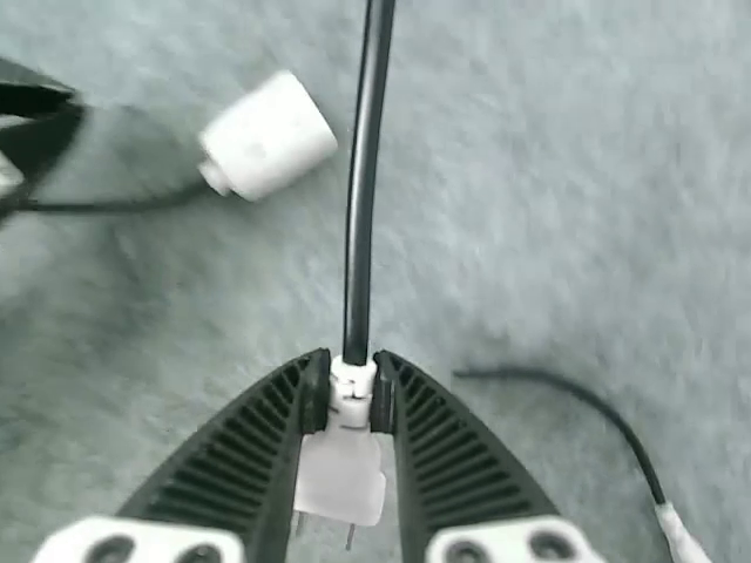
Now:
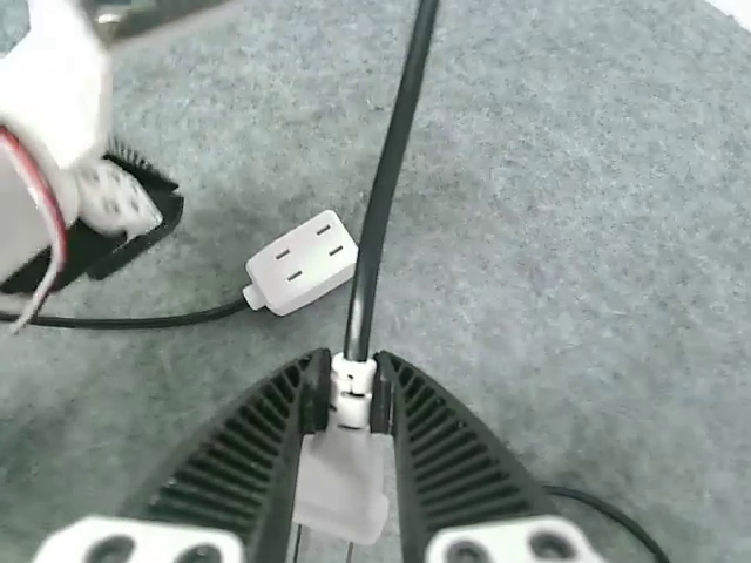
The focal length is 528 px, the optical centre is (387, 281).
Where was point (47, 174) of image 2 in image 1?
out of view
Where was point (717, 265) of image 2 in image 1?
[715, 143]
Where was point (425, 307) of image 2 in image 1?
[401, 190]
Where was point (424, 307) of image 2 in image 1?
[400, 190]
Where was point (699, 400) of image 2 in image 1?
[681, 284]
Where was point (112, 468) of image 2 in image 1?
[81, 355]
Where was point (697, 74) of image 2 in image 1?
out of view
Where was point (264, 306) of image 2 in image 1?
[228, 189]
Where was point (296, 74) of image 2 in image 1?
out of view
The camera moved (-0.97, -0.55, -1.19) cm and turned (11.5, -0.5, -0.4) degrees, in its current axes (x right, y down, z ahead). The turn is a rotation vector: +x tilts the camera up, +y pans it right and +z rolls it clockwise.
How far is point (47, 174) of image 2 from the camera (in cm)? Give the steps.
Match in image 1: out of view, so can't triangulate
Estimated depth ≈ 12.9 cm
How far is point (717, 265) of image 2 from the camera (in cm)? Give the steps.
Match in image 1: (715, 143)
Lens distortion: small
Without the rotation = (715, 143) rotated by (-11.5, 0.5, 0.4) degrees = (712, 254)
Parallax in y = 254 - 265 = -11 px
Pixels from centre = 254 - 281 = -27 px
Depth = (focal length · move down - pixels from centre · move ahead) / parallax = (528 · (-0.55) - (-27) · (-1.19)) / (-11) = (-290.4 - 32.13) / (-11) = -322.53 / (-11) = 29.3 cm
